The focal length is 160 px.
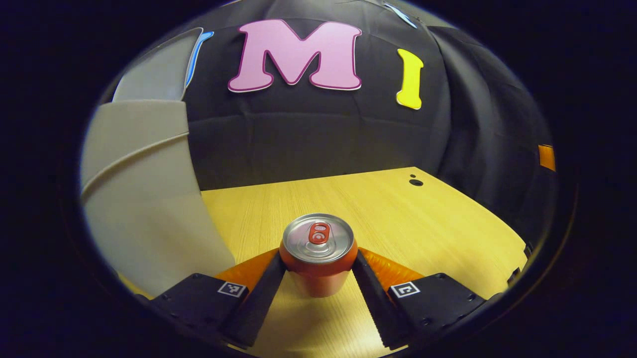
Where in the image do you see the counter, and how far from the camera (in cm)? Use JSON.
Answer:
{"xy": [438, 223], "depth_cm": 31.4}

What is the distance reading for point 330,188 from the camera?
0.493 meters

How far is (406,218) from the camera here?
1.148 feet

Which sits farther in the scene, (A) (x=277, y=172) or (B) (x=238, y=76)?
(A) (x=277, y=172)

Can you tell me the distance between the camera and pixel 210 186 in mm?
450

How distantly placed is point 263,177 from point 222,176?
138 mm

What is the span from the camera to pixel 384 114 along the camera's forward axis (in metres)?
0.436

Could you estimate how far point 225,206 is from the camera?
0.405m

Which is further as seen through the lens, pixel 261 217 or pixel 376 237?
pixel 261 217

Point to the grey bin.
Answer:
(149,199)

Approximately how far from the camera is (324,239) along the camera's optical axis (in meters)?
0.113

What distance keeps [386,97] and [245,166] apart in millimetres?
504

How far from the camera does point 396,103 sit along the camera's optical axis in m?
0.415

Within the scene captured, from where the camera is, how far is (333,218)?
5.23 inches

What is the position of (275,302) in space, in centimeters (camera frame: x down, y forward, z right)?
(20.4, 17.2, -6.6)

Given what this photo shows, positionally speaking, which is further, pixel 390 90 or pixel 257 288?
pixel 390 90

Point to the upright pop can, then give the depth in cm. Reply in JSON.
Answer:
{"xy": [318, 253], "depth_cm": 10.6}

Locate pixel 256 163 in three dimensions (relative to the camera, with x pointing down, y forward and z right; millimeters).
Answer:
(-72, 449, -187)

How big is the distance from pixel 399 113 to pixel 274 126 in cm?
41.1

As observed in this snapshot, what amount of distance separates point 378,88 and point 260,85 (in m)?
0.338
